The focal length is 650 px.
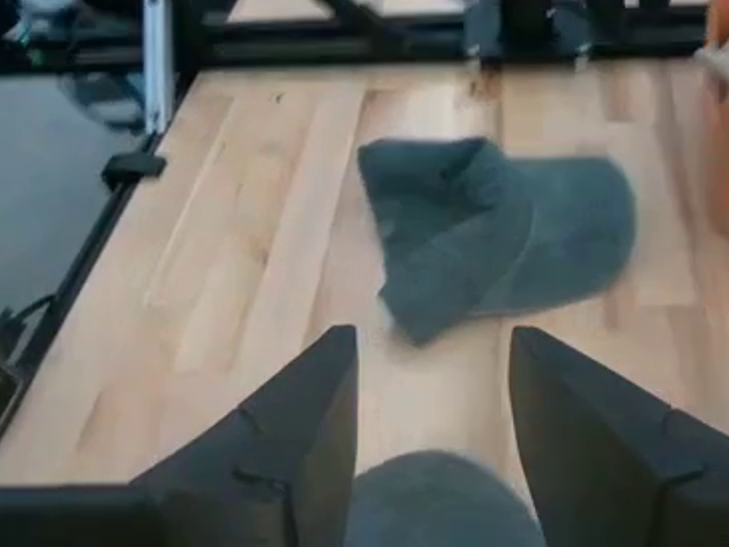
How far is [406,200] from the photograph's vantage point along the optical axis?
51.1 cm

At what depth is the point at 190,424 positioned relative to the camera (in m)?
0.434

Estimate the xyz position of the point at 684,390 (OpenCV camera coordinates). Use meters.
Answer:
(0.200, 0.073, 0.403)

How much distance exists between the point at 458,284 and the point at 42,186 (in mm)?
1917

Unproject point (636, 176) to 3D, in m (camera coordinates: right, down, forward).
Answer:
(0.225, -0.080, 0.529)

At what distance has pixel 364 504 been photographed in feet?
1.167

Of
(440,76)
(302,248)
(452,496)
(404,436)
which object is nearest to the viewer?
(452,496)

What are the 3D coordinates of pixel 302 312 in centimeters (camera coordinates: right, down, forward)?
(-4.5, 2.8, 48.2)

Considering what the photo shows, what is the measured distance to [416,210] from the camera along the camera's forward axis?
0.504 meters

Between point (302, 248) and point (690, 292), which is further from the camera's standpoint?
point (302, 248)

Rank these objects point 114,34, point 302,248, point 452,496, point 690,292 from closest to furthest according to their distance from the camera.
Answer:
point 452,496 → point 690,292 → point 302,248 → point 114,34

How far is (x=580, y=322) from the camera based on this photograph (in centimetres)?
44.6

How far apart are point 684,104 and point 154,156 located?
1.624 feet

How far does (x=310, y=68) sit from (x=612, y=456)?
0.676m

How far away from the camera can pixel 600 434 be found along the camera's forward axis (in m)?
0.073

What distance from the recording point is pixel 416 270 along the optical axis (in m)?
0.434

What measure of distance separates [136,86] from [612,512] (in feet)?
2.444

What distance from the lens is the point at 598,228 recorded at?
17.99 inches

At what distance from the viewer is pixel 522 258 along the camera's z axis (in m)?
0.449

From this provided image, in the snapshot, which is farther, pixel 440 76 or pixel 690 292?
pixel 440 76

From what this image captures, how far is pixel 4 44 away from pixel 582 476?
2.750 ft

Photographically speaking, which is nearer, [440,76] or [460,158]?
[460,158]

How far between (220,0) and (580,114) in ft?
1.507
